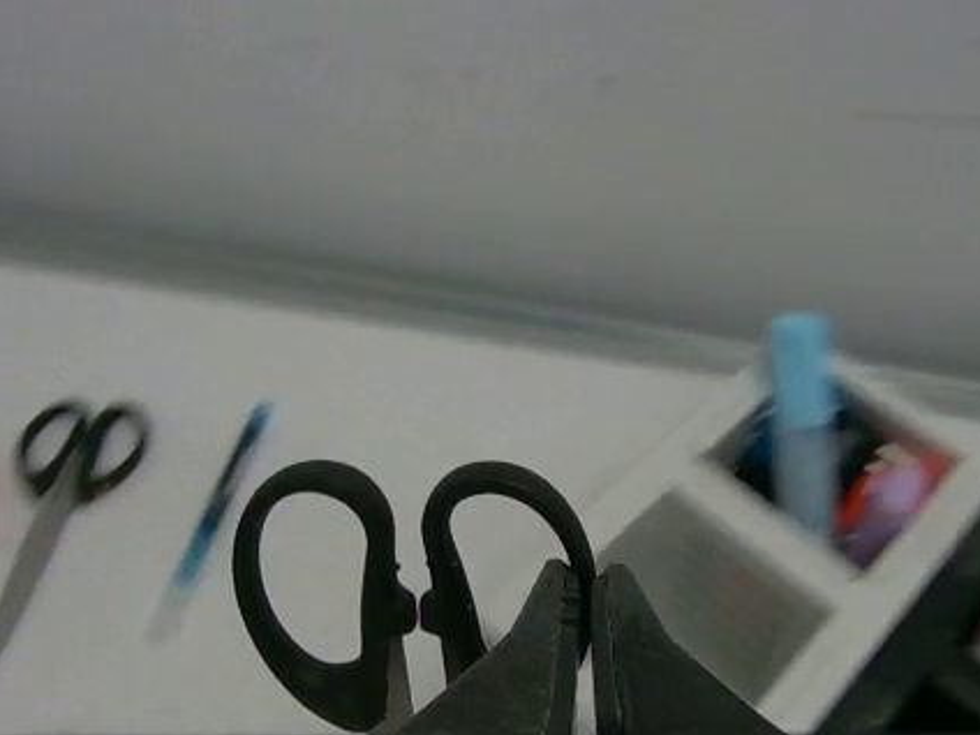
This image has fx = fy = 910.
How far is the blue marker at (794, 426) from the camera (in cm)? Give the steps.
Real size: about 2.2 cm
Edges: (773, 427), (830, 425)
Size in the image = sqrt((830 - 773)^2 + (427 - 425)^2) = 57 px
Depth = focal length * real size / size in the image = 910 * 2.2 / 57 = 35.1 cm
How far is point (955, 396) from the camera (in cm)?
57.0
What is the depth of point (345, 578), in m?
0.44
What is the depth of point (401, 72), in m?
0.50
